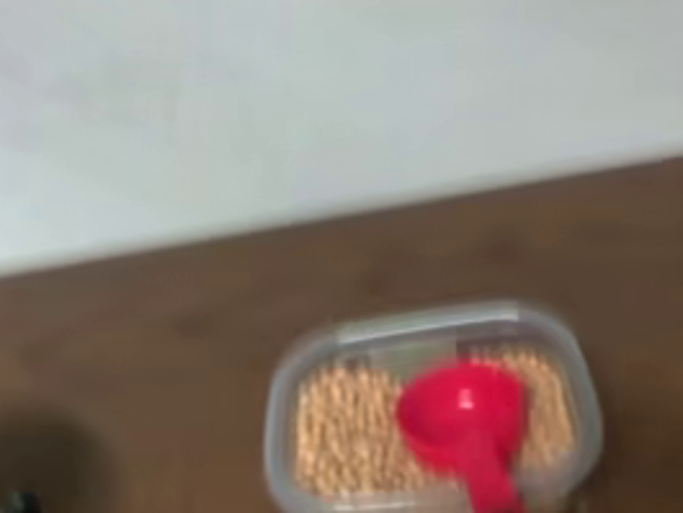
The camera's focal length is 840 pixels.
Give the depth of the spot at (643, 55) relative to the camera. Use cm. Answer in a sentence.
The spot at (643, 55) sits 59.0 centimeters from the camera.
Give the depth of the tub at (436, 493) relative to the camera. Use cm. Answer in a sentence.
The tub at (436, 493) sits 36.1 centimeters from the camera.
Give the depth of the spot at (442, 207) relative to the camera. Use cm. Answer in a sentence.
The spot at (442, 207) sits 64.5 centimeters from the camera.
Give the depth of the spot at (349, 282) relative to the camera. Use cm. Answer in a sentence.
The spot at (349, 282) sits 59.6 centimeters from the camera.
